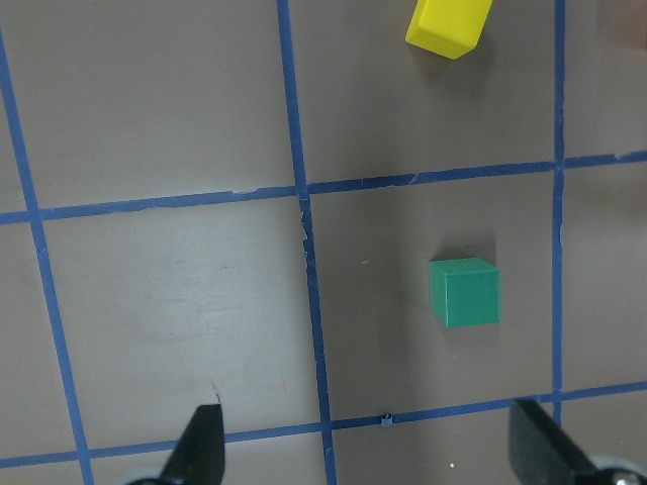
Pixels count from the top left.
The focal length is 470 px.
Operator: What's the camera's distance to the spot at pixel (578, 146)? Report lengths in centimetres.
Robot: 43.7 centimetres
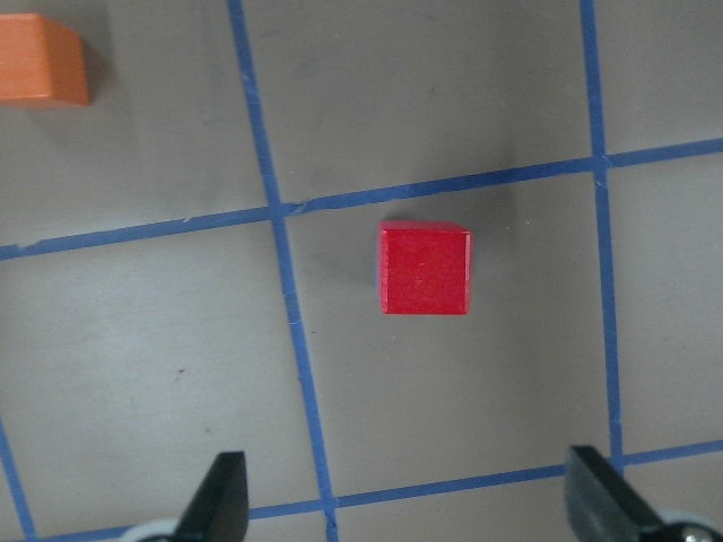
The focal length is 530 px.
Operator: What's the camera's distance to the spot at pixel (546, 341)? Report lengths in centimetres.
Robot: 42.9 centimetres
